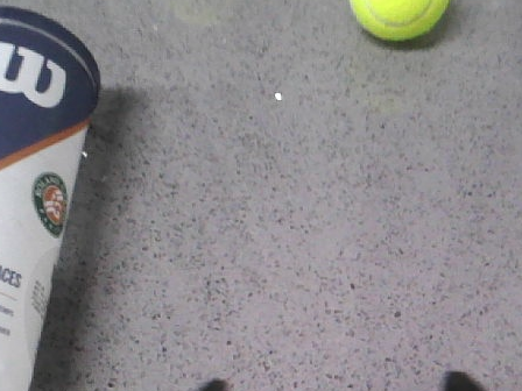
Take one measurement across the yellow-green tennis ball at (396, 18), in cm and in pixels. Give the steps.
Real size ≈ 5.2 cm
Opposite edges: (357, 18), (439, 18)
Size in pixels = 439 - 357 = 82 px
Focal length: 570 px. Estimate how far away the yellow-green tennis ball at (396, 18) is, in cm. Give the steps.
Distance from the camera = focal length · real size / size in pixels = 570 · 5.2 / 82 = 36.1 cm
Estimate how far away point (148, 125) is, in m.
0.347
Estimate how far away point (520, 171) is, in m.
0.329
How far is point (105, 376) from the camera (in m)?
0.266
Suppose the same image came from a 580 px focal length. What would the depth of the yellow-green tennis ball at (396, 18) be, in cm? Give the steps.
Distance from the camera = focal length · real size / size in pixels = 580 · 5.2 / 82 = 36.8 cm
